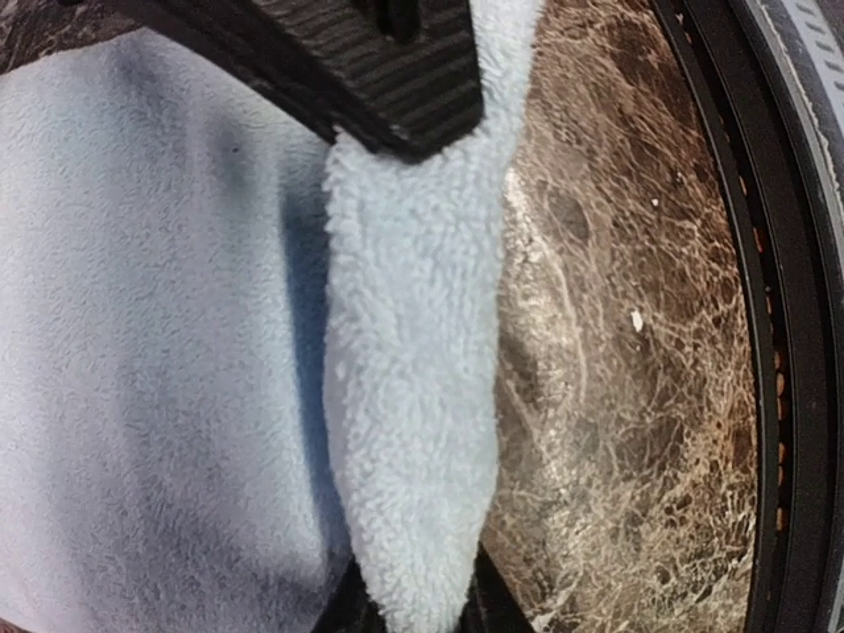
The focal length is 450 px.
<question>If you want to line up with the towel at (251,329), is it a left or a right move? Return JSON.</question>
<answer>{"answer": "left"}</answer>
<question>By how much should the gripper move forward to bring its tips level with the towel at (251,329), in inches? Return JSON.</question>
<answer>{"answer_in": 0.7}</answer>
